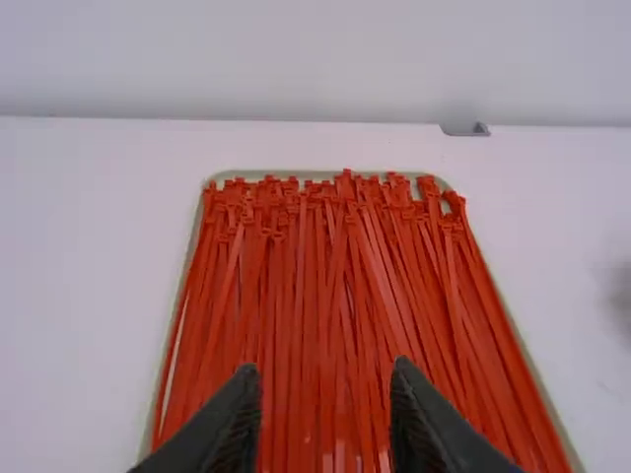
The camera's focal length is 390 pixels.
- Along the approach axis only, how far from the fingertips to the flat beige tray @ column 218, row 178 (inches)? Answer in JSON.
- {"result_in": 12.8}
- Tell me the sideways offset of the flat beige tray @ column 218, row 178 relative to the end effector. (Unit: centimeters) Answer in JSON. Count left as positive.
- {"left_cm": 11.2}
